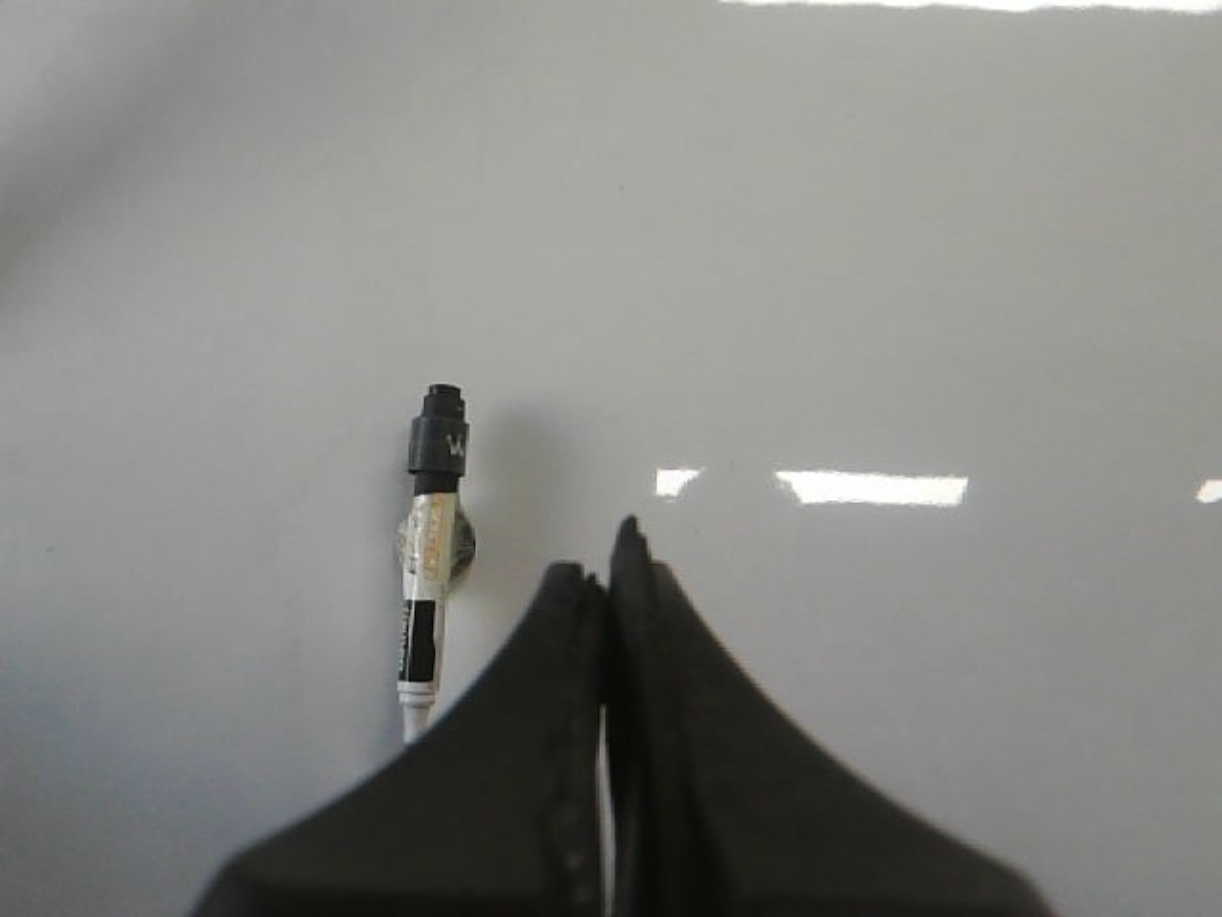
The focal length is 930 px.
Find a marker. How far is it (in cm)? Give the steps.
Location: (434, 533)
Endpoints: (434, 702), (438, 385)
Apparent size = √((438 - 434)² + (702 - 385)²) = 317 px
Real size ≈ 11.8 cm
Depth = focal length × real size / apparent size = 930 × 11.8 / 317 = 34.6 cm
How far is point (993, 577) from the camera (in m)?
0.37
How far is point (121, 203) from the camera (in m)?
0.39
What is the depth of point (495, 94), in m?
0.40
